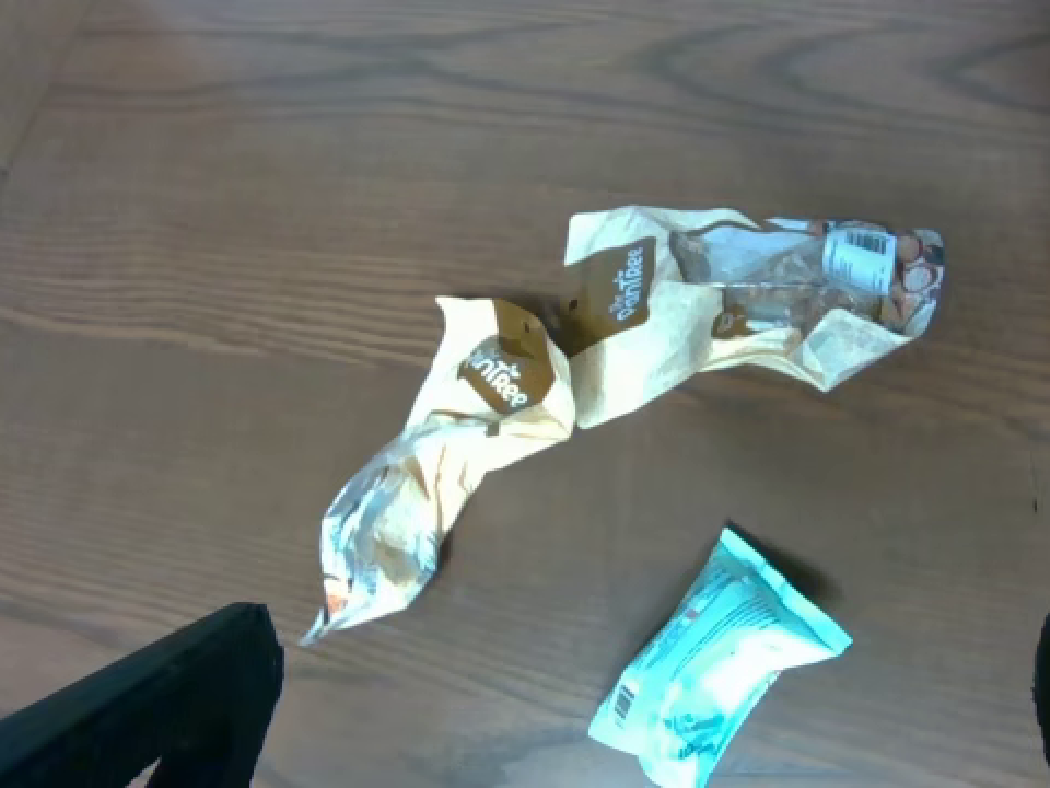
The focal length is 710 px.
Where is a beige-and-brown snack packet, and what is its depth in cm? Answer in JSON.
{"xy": [493, 406], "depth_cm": 39.0}
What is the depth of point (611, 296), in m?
0.412
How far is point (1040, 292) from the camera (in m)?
0.409
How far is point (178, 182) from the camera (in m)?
0.540
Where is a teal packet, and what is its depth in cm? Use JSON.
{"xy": [747, 631], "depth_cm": 33.7}
